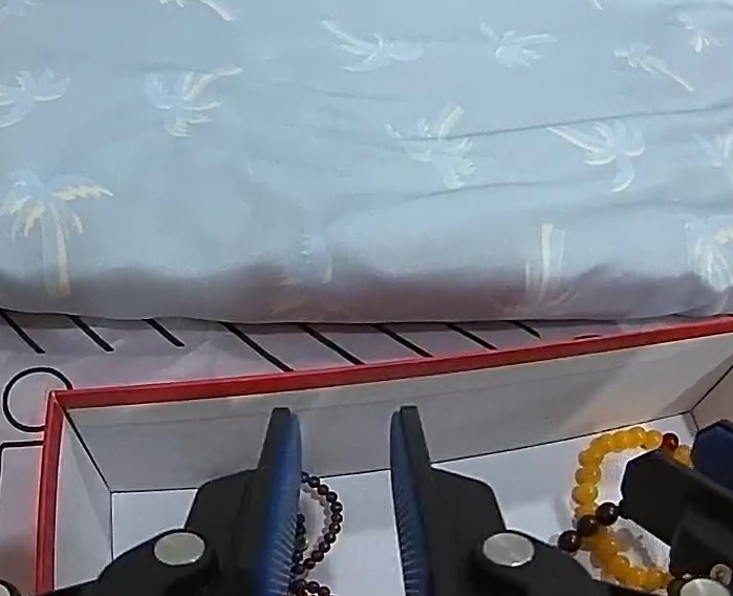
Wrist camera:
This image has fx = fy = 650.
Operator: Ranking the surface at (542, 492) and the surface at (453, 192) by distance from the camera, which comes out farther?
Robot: surface at (453, 192)
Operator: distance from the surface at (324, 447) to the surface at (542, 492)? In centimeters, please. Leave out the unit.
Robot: 8.1
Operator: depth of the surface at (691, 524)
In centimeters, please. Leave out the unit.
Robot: 11.6
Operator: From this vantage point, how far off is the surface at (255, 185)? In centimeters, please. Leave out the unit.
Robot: 23.2
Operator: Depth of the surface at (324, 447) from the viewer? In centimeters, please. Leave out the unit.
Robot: 18.7
